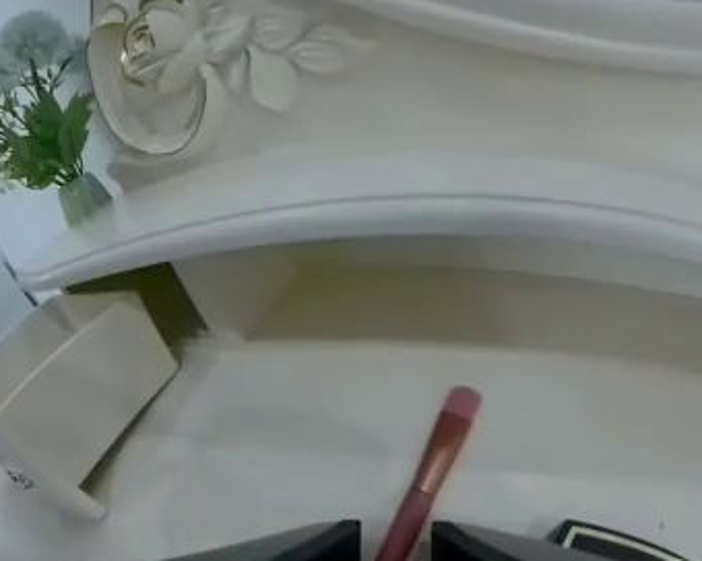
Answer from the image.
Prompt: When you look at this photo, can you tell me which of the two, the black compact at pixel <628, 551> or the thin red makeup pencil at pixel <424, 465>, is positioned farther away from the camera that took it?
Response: The thin red makeup pencil is farther.

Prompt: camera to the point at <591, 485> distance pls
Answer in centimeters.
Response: Looks like 8.6 centimeters.

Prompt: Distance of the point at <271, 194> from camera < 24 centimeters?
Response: yes

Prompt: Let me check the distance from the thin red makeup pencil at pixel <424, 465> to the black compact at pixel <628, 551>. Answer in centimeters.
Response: It comes to 8.4 centimeters.

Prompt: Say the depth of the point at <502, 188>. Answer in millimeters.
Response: Its depth is about 99 millimeters.

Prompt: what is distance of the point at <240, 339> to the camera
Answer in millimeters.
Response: Roughly 194 millimeters.

